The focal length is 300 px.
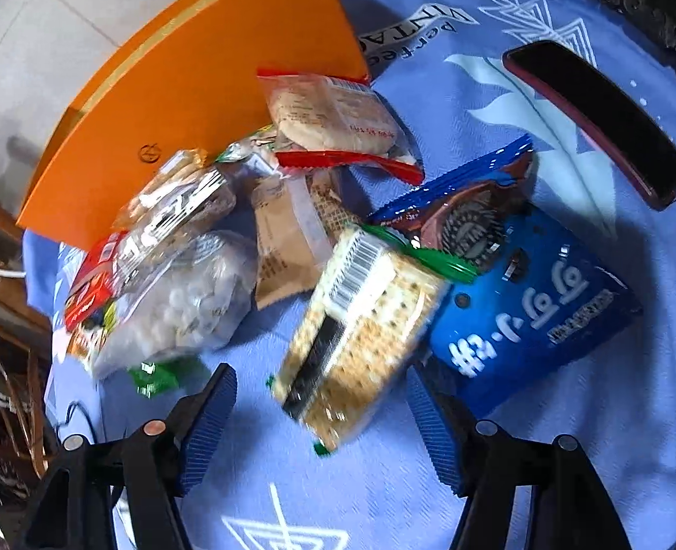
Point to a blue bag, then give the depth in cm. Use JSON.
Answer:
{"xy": [532, 309], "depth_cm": 9.6}

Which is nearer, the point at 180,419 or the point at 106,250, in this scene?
the point at 180,419

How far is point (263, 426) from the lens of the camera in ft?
0.506

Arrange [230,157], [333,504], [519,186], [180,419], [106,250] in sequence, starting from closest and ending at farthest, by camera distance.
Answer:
[180,419] → [519,186] → [333,504] → [230,157] → [106,250]

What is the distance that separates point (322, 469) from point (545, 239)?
0.490 feet

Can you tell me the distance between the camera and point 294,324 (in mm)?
166

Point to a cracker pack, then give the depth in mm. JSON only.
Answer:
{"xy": [360, 328], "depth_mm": 115}

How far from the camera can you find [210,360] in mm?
178

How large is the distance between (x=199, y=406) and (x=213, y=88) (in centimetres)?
19.2

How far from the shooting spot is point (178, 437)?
0.219 ft

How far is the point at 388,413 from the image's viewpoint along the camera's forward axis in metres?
0.136

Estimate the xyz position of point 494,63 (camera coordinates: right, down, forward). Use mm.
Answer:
(121, -162, 167)

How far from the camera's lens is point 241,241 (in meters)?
0.146

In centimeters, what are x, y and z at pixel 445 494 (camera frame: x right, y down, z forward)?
(5.4, 10.4, 11.1)

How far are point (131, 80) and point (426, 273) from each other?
0.206m

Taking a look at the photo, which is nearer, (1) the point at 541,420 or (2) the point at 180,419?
(2) the point at 180,419

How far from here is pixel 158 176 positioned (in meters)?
0.189

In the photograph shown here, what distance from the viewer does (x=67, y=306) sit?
0.204 m

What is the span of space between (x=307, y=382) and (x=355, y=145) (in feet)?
0.378
